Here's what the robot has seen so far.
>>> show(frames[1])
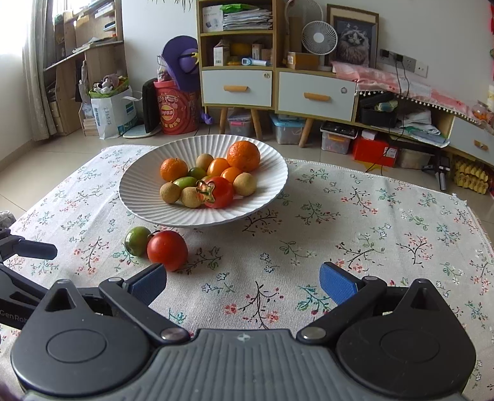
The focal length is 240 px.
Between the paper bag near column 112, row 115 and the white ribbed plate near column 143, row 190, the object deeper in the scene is the paper bag.
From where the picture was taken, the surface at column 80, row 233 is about 249 millimeters away.
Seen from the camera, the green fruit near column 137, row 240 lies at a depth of 218 millimeters.
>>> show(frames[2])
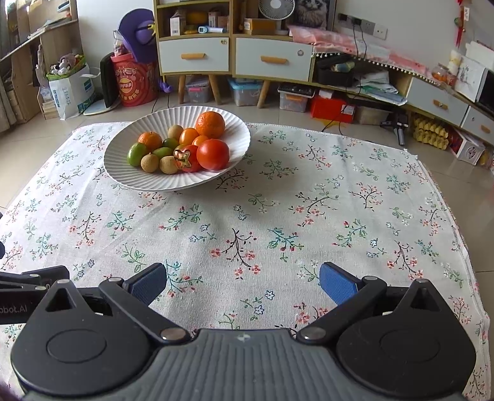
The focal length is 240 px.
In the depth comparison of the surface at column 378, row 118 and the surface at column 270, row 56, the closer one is the surface at column 270, row 56.
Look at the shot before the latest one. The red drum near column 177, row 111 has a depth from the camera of 1269 millimeters.
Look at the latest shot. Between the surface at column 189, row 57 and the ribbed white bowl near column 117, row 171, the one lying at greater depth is the surface at column 189, row 57.
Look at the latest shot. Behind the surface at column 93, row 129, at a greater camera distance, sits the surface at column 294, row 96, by 702 millimeters.
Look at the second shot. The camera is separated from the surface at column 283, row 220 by 273 millimeters.
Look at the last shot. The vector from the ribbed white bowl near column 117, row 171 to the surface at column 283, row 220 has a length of 216 millimeters.
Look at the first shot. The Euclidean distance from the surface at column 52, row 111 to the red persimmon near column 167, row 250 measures 2266 millimeters.
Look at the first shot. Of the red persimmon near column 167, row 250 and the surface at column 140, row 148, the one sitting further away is the surface at column 140, row 148.
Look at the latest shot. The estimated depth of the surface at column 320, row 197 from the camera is 304 millimeters.
